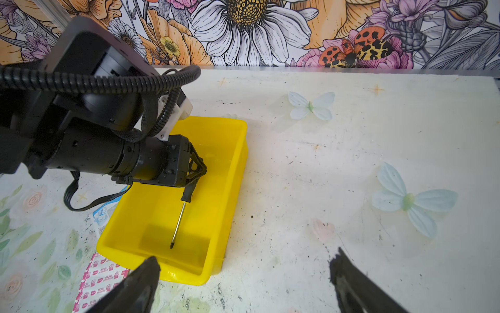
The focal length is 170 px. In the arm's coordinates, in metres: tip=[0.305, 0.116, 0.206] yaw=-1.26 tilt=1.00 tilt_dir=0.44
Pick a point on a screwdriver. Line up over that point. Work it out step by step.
Screwdriver: pixel (180, 219)
Where the gripper would land: (268, 269)
Offset right in the image ≈ -0.155 m
Offset up in the image ≈ 0.075 m
Image right, in the arm's axes = (cos(yaw), sin(yaw)) = (cos(-1.26), sin(-1.26)) = (0.306, -0.952)
Image up, in the arm's axes = (-sin(yaw), cos(yaw)) = (0.952, 0.306)
Move = offset right × image right + offset up × image up = -0.155 × (0.306, -0.952) + 0.075 × (0.952, 0.306) = (0.024, 0.171) m
Target = tip + move = (0.305, 0.116) + (0.024, 0.171) = (0.329, 0.287) m
Length of the move = √(0.024² + 0.171²) = 0.173 m
Already lined up (within 0.02 m)? 0.173 ≥ 0.02, so no
